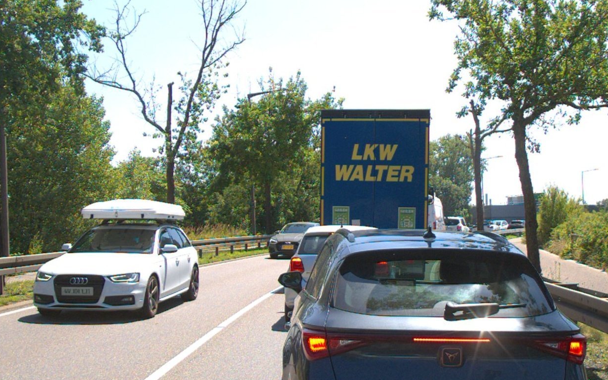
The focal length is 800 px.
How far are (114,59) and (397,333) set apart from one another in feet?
78.8

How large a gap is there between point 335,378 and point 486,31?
11624mm

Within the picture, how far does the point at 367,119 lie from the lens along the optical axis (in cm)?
1878

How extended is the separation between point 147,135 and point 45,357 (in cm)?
1926

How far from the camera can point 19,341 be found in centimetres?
978

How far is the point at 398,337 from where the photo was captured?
390cm

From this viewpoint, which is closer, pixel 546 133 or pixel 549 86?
pixel 549 86

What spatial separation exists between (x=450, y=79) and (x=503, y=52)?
2249 millimetres

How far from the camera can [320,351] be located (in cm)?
402

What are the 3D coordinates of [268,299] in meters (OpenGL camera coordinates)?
(-0.69, -2.03, -15.38)

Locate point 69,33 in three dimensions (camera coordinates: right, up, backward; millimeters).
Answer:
(-5155, 3278, -17746)

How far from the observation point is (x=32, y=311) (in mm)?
12978

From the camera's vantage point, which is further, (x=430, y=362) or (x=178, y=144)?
(x=178, y=144)

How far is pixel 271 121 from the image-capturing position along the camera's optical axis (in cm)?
3919

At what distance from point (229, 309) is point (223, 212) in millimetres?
41586

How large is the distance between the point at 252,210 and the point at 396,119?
118 feet

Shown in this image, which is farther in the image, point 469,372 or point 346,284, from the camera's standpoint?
point 346,284

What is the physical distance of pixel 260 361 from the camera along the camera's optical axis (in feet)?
29.2

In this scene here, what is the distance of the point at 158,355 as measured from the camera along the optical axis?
906 cm

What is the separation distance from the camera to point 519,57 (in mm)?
14953

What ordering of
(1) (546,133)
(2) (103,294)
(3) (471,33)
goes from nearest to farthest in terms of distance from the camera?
(2) (103,294) < (3) (471,33) < (1) (546,133)

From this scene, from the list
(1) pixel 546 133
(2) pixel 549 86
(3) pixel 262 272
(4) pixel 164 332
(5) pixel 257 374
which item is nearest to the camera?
(5) pixel 257 374

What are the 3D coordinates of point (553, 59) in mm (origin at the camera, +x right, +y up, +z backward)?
(4445, 2207, -14196)
